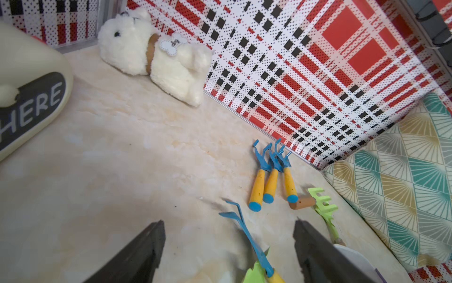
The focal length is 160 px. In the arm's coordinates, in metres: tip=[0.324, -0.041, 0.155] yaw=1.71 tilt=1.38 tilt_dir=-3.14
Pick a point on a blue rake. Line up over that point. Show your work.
Blue rake: at (251, 239)
Where the gripper would land: (152, 280)
Gap right in the image ≈ 0.123 m
Gap up in the image ≈ 0.052 m
Image right, in the arm's axes = (cos(yaw), sin(yaw)) = (cos(1.71), sin(1.71)) = (-0.139, 0.990)
Image up, in the arm's axes = (-sin(yaw), cos(yaw)) = (-0.990, -0.139)
Move = gap right × image right + gap up × image up = 0.123 × (-0.139, 0.990) + 0.052 × (-0.990, -0.139) = (-0.069, 0.115) m
Target = tip + move = (0.324, -0.041) + (-0.069, 0.115) = (0.255, 0.074) m
Distance to move = √((-0.069)² + 0.115²) = 0.134 m
Already lined up (within 0.02 m)? 0.134 ≥ 0.02, so no
